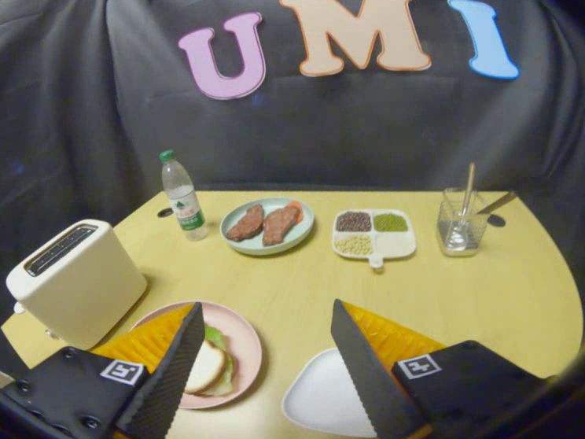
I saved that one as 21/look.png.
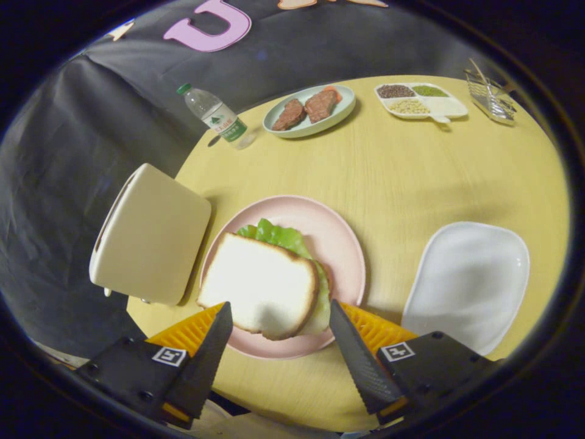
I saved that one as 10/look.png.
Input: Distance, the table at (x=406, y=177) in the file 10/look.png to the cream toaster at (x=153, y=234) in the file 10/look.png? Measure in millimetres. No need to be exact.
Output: 356 mm
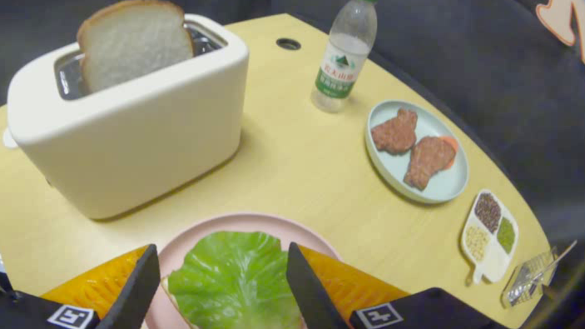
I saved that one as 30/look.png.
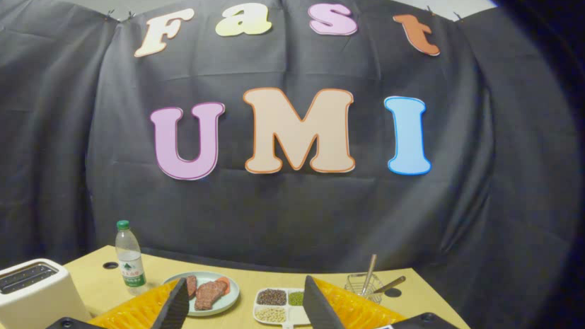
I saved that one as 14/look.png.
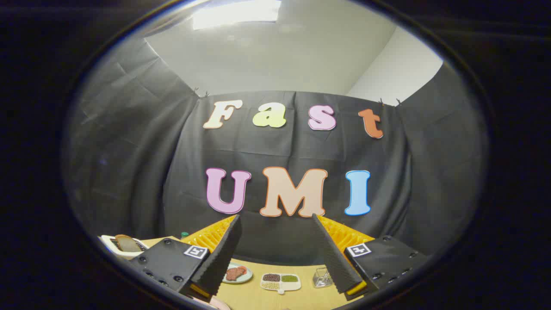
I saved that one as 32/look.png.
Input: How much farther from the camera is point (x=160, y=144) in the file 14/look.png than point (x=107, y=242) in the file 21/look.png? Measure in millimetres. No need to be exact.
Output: 358 mm
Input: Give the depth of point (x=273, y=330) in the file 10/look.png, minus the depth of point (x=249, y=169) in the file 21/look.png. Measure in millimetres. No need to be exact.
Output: -623 mm
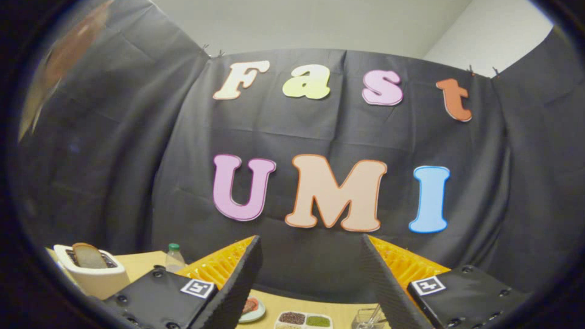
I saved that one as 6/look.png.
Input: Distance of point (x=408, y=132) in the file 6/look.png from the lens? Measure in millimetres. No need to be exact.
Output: 639 mm
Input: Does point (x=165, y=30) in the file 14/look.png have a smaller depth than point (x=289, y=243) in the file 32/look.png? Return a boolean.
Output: False
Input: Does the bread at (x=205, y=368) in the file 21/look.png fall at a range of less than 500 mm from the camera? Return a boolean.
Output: True
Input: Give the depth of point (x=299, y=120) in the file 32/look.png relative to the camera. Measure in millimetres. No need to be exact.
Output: 805 mm
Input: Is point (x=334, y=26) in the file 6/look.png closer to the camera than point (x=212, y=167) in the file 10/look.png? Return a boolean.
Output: False
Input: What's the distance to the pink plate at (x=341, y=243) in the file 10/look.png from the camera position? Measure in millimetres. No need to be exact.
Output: 197 mm
